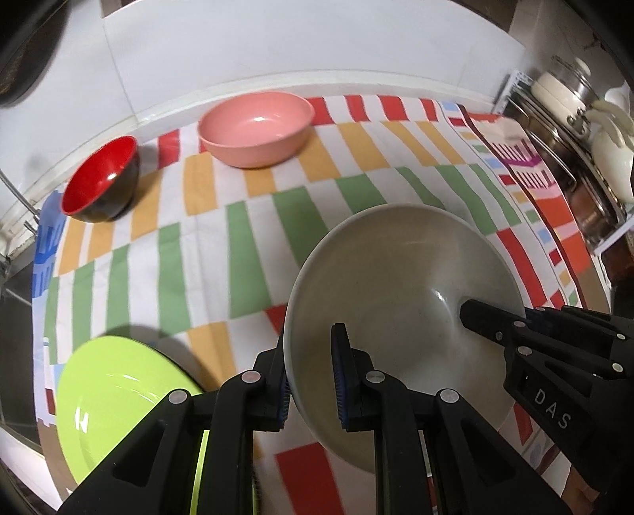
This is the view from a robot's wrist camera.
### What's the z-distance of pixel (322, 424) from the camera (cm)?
8.8

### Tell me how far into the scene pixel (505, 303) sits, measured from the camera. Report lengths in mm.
108

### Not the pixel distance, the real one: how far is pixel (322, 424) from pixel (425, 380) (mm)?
76

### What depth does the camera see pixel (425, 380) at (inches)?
5.0

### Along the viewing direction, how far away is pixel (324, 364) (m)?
0.115

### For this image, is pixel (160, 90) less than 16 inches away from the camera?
Yes.

